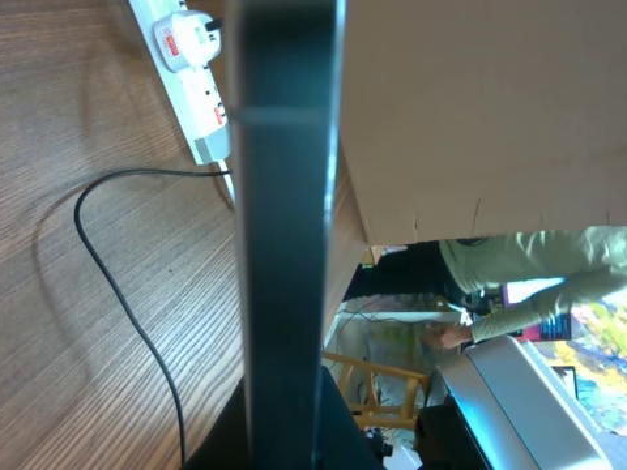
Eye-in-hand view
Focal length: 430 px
From where the picture was taken, the surface at (150,235) is about 0.395 m away.
Relative to the camera, the surface at (598,319) is deeper than the surface at (21,179) by 1.982 m.
From the viewpoint of this photo, the surface at (549,325) is 2.323 m away.
The surface at (482,402) appears at a camera distance of 0.112 m.
Out of the surface at (487,299) and the surface at (541,157), closest to the camera is the surface at (541,157).
